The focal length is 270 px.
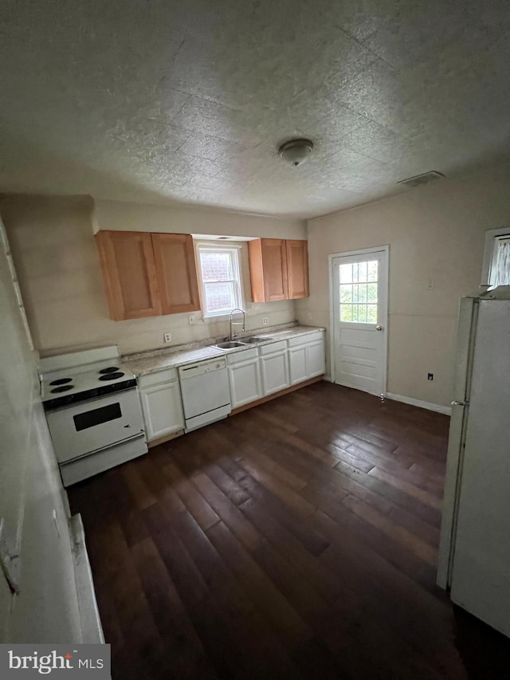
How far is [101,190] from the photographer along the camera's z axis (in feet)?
8.11

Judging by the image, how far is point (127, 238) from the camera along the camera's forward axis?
279cm

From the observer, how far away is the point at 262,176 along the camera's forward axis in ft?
7.75

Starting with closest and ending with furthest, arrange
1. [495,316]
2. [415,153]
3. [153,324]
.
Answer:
[495,316] < [415,153] < [153,324]

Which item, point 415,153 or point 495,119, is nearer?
point 495,119

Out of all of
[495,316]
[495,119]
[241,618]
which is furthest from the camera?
[495,119]

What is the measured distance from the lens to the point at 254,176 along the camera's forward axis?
7.72 feet

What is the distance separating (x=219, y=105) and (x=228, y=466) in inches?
104

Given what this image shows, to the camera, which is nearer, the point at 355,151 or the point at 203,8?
the point at 203,8

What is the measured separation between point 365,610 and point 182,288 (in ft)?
9.96

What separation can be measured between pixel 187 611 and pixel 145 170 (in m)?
2.86

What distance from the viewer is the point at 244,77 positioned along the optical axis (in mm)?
1224

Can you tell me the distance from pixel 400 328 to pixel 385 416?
44.1 inches

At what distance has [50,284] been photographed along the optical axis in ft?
8.93

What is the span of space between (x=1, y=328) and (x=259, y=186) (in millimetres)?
2348

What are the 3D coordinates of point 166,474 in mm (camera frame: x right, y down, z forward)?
(-813, 1232, 2490)

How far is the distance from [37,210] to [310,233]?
3424mm

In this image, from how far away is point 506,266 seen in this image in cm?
260

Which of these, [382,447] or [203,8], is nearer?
[203,8]

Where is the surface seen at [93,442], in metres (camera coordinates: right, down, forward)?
(-1.46, 0.92, 2.46)

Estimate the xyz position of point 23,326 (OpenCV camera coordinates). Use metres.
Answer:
(-1.87, -0.11, 2.20)

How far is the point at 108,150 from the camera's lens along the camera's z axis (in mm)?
1777

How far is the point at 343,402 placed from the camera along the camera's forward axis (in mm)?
3686
